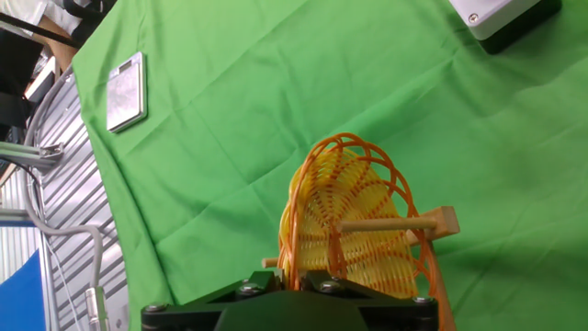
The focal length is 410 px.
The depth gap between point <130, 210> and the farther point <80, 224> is 10.5 centimeters.
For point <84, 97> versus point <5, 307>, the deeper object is point <5, 307>.
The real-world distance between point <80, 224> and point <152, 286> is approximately 27.2 centimeters.
